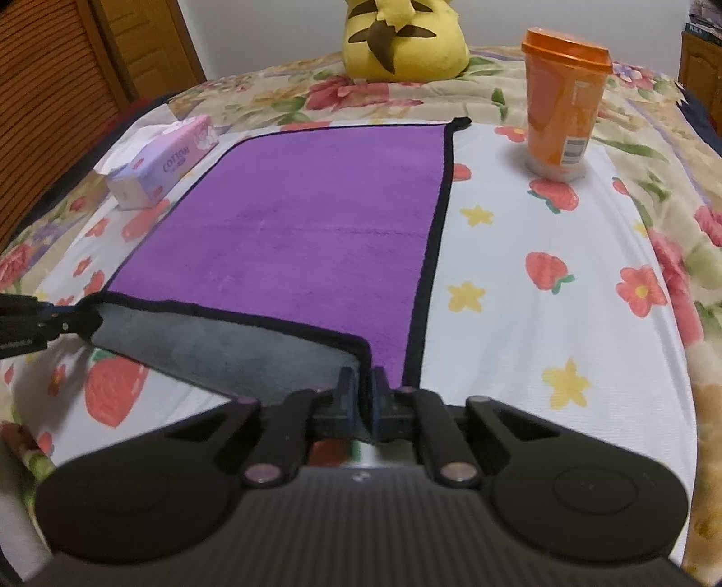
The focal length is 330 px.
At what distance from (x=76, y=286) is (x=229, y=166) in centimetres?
24.0

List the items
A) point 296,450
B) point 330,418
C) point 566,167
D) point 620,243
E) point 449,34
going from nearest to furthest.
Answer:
point 296,450 < point 330,418 < point 620,243 < point 566,167 < point 449,34

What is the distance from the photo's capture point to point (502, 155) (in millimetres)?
292

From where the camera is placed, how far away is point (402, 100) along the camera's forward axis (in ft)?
1.529

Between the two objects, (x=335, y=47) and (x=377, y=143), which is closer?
(x=377, y=143)

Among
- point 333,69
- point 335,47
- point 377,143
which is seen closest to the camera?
point 377,143

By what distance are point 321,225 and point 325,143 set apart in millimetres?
148

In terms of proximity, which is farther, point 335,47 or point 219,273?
point 335,47

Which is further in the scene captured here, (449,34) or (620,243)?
(449,34)

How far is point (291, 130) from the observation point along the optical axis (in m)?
0.389

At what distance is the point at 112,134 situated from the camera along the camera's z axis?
60.8 centimetres

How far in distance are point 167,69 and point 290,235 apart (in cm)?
177.3

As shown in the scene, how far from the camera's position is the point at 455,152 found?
30.4 centimetres

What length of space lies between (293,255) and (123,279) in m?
0.182

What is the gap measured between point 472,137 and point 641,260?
21.7 cm

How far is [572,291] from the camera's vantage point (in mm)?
185

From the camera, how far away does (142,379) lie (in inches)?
7.66

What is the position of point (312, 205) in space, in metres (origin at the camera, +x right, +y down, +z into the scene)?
(-0.042, -0.076, 0.275)

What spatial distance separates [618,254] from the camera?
19.6 centimetres

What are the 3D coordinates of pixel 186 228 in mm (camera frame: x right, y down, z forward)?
(-173, -67, 293)

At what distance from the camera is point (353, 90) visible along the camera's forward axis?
501mm

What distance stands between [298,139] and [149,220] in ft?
0.670

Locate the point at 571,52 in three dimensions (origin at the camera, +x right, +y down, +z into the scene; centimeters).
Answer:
(15.5, -18.1, 16.1)
